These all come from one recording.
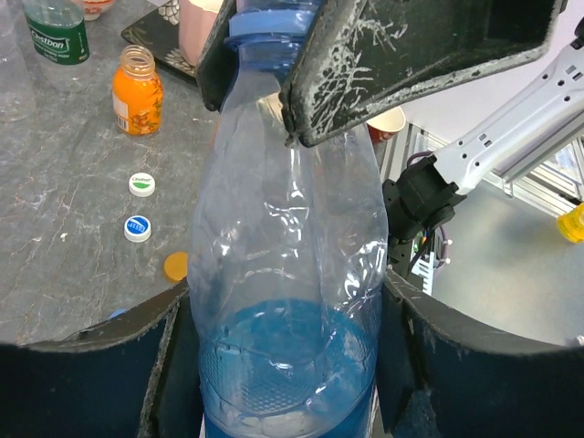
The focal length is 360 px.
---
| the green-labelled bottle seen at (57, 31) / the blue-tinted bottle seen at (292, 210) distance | 50.9 cm |
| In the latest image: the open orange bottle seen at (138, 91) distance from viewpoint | 46.1 cm |
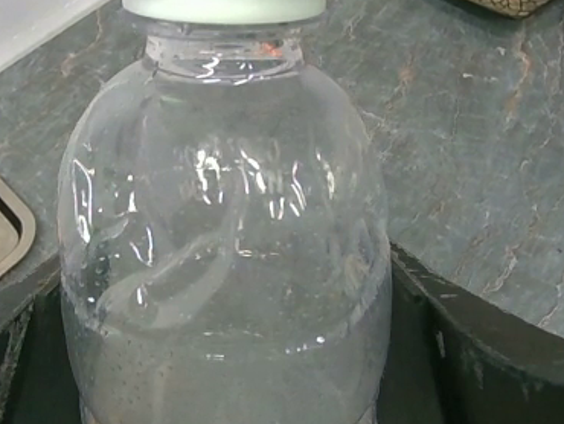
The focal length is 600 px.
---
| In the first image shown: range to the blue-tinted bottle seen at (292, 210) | 8.7 cm |
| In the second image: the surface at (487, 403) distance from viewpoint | 7.9 cm |
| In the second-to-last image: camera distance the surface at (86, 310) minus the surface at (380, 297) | 27.5 cm |
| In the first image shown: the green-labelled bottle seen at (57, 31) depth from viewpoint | 43.4 cm |
